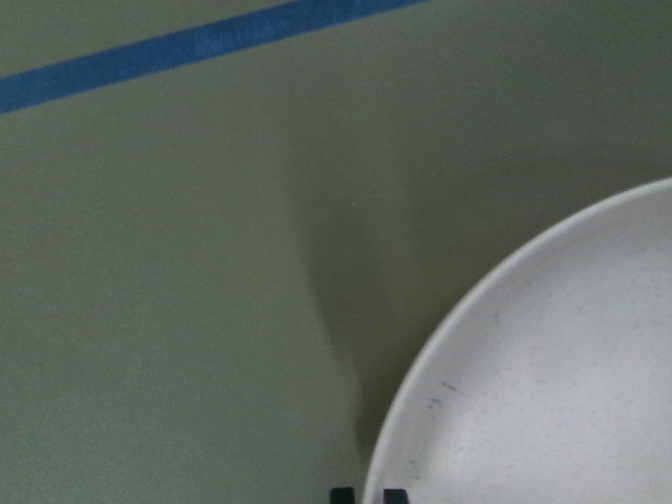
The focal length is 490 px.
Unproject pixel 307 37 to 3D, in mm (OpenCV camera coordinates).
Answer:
(-9, -67, 151)

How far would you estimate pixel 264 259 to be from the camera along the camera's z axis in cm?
15.7

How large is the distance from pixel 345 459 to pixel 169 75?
13.7 cm

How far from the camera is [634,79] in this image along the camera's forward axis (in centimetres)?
16.2

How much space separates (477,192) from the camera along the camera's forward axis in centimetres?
16.2

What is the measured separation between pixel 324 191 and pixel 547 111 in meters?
0.08

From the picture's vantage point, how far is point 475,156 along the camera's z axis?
160mm

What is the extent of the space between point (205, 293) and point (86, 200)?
46 millimetres

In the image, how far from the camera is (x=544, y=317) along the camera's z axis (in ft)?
0.51

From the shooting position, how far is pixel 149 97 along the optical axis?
0.487 ft

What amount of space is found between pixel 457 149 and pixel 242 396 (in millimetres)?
108

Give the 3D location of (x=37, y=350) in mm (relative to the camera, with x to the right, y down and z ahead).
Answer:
(-94, 30, 154)

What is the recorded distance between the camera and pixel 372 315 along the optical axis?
0.16 metres

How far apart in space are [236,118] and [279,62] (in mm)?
22

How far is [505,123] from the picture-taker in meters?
0.16

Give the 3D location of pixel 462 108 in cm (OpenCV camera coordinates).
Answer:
(4.1, -4.7, 15.8)

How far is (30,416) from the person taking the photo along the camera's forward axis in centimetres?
15.6

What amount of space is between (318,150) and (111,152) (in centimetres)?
6.3
